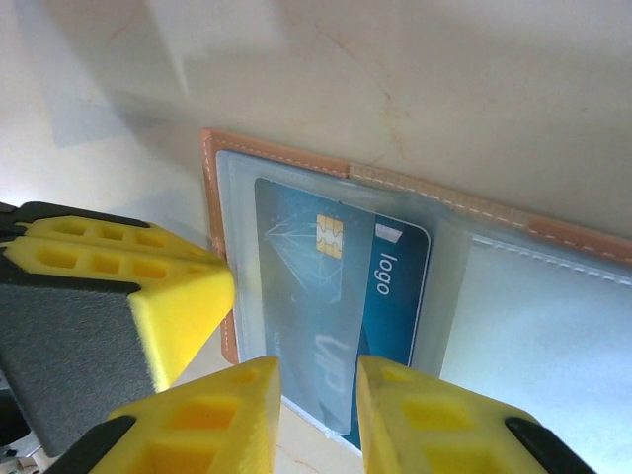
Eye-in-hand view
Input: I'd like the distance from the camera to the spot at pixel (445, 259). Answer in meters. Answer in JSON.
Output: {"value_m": 0.088}
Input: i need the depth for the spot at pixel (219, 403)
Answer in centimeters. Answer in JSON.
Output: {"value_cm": 7.1}
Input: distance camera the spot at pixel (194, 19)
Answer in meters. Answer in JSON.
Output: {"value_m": 0.118}
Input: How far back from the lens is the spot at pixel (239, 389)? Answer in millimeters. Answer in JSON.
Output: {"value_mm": 73}
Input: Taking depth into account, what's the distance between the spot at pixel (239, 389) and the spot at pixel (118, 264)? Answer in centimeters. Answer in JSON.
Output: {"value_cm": 6.4}
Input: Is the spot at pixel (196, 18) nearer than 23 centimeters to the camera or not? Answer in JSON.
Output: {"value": true}
